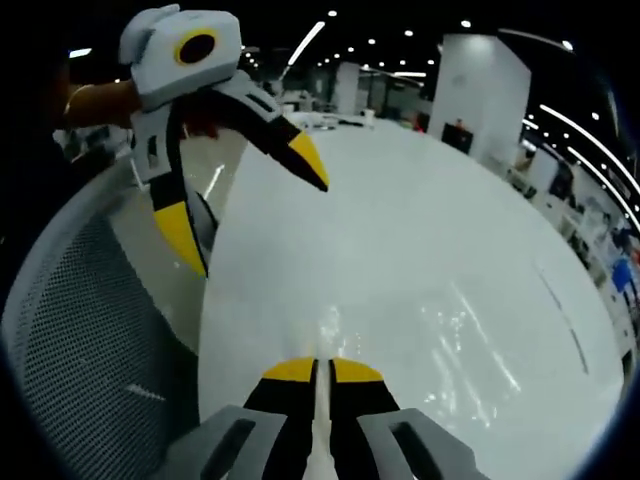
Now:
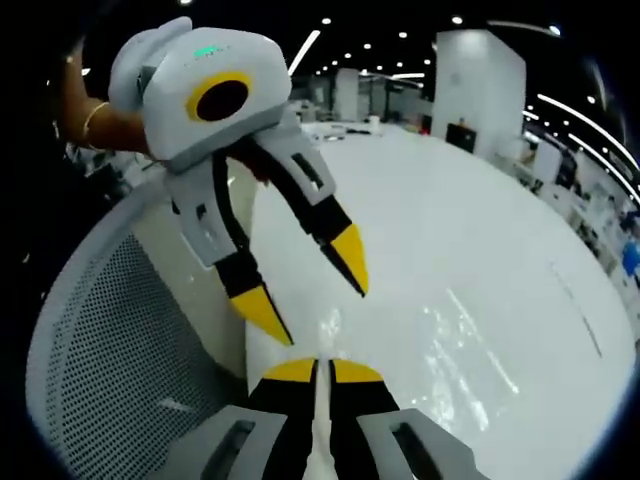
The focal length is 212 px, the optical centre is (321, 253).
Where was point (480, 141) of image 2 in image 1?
[476, 144]
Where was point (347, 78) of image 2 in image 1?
[348, 72]
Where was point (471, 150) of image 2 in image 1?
[467, 151]
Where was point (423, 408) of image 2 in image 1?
hidden
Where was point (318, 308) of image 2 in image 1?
[282, 301]
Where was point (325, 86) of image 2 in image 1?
[325, 78]
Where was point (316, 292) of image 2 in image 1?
[282, 283]
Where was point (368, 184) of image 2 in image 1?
[354, 174]
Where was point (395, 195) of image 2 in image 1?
[381, 187]
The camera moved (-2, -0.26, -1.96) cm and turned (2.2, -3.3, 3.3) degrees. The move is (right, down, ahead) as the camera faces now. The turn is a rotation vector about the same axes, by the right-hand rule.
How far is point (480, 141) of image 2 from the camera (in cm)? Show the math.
Match in image 1: (476, 144)
Lens distortion: too large to triangulate
Depth by eye ≈ 160.9 cm
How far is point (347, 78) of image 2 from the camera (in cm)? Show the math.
Match in image 1: (348, 72)
Lens distortion: too large to triangulate
Depth by eye ≈ 373.3 cm
